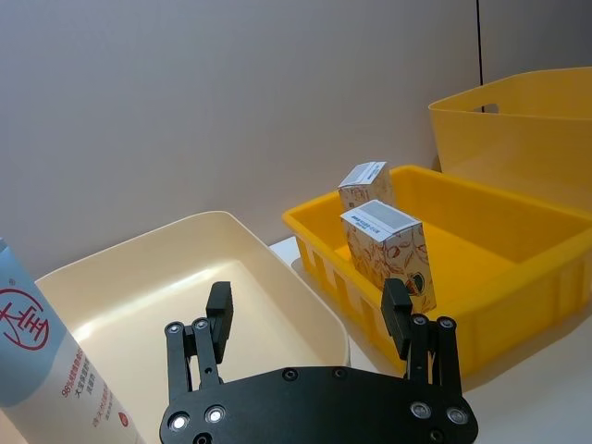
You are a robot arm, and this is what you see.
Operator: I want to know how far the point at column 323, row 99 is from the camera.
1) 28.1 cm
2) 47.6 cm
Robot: 2
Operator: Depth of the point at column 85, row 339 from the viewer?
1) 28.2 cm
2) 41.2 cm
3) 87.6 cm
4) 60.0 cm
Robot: 2
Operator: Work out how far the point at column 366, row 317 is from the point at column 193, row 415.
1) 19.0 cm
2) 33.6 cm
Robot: 1
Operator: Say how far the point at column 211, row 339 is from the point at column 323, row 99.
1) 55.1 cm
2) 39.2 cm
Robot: 2
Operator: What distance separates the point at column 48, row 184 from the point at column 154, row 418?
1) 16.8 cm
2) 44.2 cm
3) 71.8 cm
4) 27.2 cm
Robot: 4
